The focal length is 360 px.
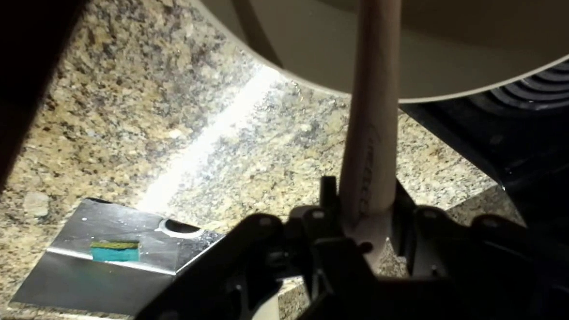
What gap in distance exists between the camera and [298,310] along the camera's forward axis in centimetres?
82.4

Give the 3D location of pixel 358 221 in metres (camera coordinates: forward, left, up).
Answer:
(0.138, -0.029, -0.024)

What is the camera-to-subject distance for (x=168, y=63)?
360mm

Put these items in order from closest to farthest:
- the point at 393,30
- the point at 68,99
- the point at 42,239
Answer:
the point at 393,30, the point at 68,99, the point at 42,239

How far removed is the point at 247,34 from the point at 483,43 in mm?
151

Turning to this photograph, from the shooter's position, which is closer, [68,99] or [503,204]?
[68,99]

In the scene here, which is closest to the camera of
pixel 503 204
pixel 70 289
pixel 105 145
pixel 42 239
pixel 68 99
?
pixel 68 99

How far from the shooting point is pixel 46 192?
50.4 centimetres

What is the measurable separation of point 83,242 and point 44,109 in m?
0.65

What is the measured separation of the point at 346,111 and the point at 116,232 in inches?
28.78

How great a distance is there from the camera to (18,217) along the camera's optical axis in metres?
0.55

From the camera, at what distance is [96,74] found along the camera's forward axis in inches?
14.35

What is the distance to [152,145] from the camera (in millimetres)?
449

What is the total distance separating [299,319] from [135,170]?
448 mm

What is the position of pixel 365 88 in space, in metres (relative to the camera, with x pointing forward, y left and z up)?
(0.143, -0.033, 0.029)

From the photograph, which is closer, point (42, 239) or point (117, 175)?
point (117, 175)

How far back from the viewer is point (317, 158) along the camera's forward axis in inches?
19.43

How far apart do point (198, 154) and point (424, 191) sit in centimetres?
36.9

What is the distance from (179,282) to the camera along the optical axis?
0.09 meters

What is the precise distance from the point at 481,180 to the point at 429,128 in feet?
0.88

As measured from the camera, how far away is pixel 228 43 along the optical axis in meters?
0.35

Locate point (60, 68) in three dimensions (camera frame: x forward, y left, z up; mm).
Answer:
(357, 219, 89)

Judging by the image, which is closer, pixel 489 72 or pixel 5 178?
pixel 489 72
